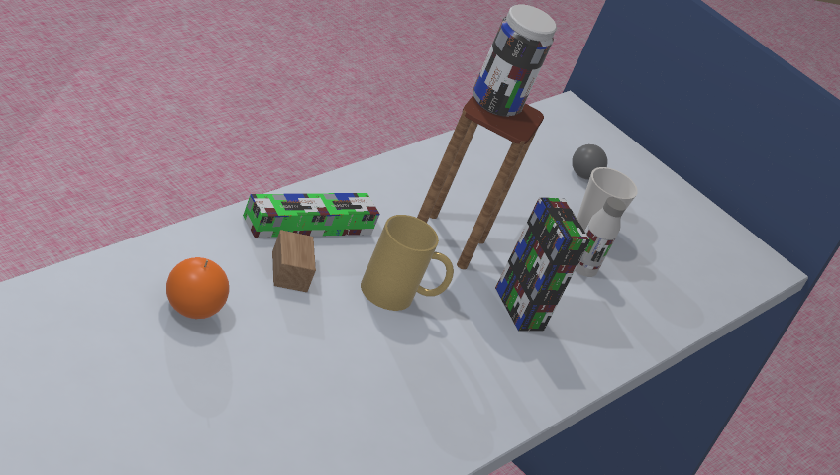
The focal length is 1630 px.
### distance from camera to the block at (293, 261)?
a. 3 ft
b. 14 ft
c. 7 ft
c

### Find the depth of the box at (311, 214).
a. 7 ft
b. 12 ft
a

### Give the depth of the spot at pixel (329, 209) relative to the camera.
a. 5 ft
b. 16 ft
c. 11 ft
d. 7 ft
d

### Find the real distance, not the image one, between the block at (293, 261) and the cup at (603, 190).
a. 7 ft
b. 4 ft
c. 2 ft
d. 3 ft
c

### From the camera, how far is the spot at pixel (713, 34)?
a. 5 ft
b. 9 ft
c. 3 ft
b

